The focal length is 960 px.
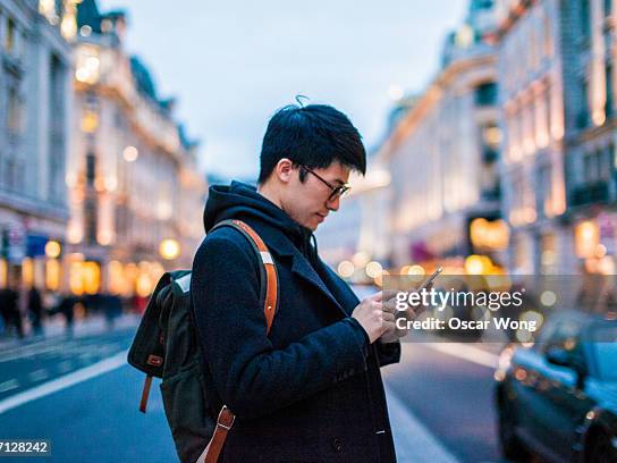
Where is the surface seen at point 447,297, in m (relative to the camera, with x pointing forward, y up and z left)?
(3.63, -0.25, -0.53)

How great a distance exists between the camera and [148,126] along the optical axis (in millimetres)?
42994

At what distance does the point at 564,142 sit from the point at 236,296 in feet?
118

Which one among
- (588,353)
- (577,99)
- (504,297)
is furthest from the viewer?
(577,99)

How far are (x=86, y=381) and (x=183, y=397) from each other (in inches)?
123

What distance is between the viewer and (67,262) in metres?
36.9

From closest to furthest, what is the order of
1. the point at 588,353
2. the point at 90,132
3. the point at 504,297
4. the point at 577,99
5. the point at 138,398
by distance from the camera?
the point at 504,297
the point at 138,398
the point at 588,353
the point at 577,99
the point at 90,132

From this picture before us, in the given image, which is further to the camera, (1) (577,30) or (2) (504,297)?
(1) (577,30)

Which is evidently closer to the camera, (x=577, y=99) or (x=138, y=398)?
(x=138, y=398)

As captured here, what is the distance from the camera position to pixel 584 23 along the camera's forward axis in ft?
75.4

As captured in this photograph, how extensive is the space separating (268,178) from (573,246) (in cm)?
3484

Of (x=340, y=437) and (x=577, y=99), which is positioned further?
(x=577, y=99)

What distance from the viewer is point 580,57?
28.0 meters

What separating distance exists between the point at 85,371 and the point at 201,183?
55823 millimetres

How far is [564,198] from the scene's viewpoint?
124 feet

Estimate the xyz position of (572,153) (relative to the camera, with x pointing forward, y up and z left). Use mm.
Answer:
(36135, 2931, -9949)

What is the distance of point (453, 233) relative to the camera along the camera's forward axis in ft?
215

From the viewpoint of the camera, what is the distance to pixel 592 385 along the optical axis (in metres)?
6.85

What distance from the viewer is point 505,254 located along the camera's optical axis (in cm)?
4973

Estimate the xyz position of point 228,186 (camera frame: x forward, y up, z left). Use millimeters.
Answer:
(2798, 130, 233)

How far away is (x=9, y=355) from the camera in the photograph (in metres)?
5.29

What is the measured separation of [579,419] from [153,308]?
4.78 metres

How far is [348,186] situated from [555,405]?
210 inches
